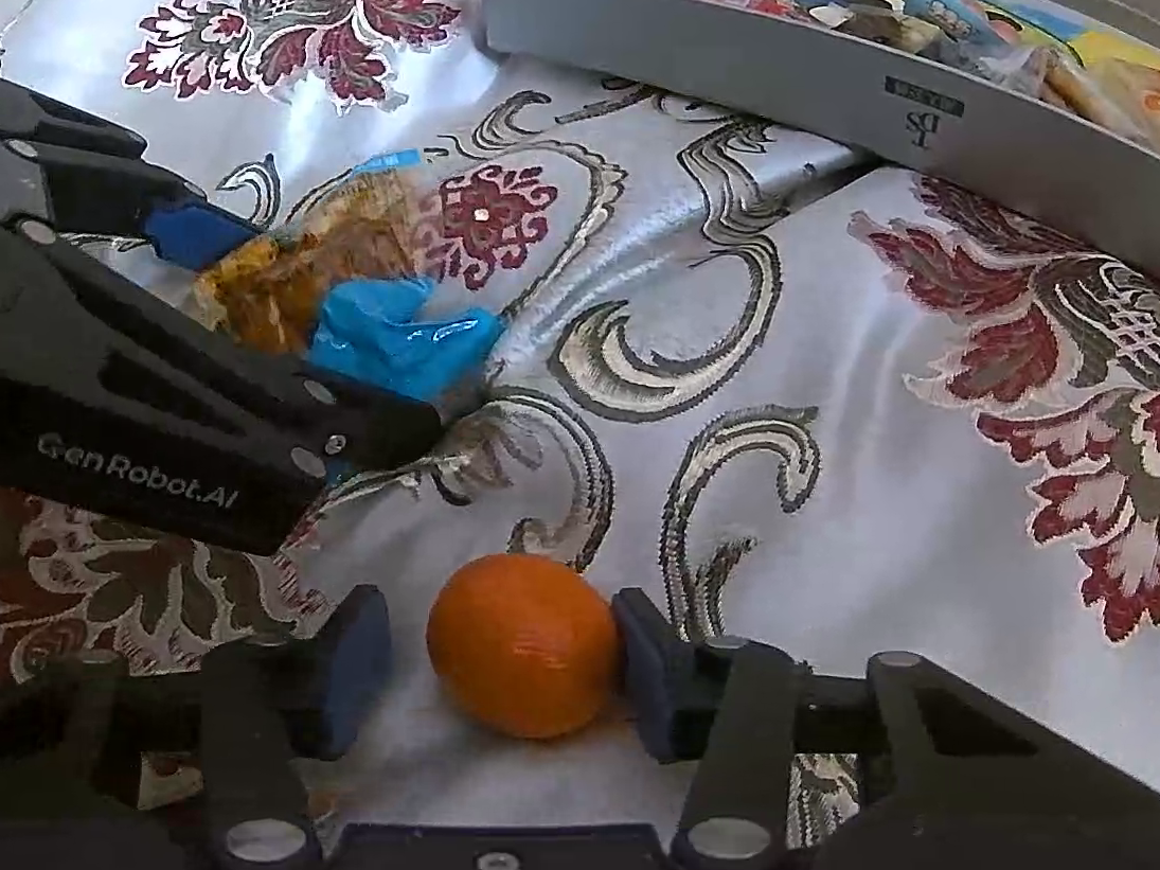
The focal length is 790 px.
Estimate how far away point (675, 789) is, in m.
0.13
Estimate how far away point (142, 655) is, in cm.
15.0
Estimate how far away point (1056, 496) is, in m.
0.14
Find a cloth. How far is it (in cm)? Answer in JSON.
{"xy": [798, 391], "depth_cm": 16.5}
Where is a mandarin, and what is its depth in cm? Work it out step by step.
Position in the image: (521, 640)
Edges: (495, 729), (552, 560)
Size in the image = √((552 − 495)² + (729 − 560)²) = 178 px
Physical size ≈ 3.3 cm
Distance from the camera = focal length × physical size / size in the image = 790 × 3.3 / 178 = 14.6 cm
